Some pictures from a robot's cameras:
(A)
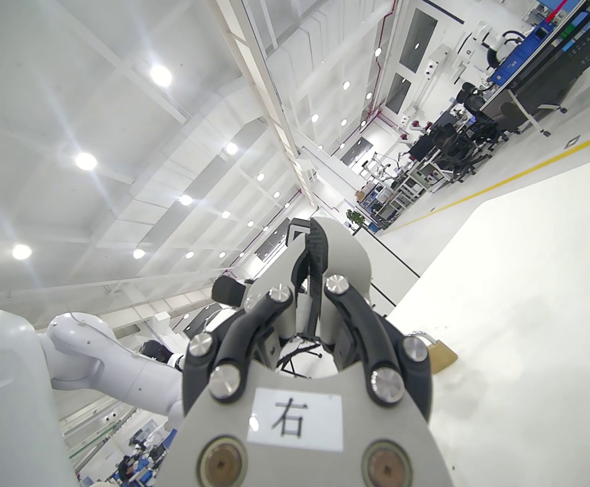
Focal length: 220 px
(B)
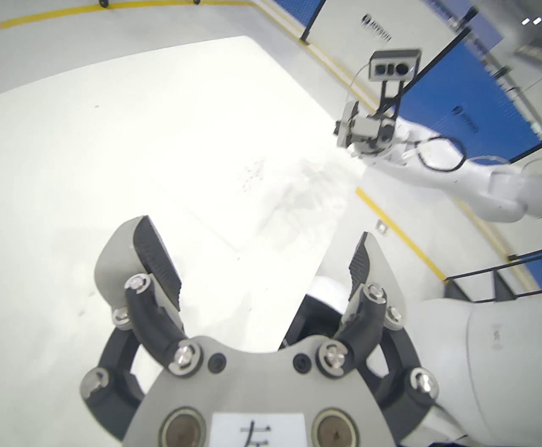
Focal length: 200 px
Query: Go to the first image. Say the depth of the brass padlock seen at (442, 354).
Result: 0.30m
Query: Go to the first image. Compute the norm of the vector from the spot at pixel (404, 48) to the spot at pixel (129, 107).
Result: 6.52m
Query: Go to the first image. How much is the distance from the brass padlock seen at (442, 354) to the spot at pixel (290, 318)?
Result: 0.32m
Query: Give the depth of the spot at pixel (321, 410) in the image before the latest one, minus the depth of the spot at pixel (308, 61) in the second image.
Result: -2.35m
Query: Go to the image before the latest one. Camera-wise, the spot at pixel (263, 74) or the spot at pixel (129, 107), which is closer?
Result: the spot at pixel (129, 107)
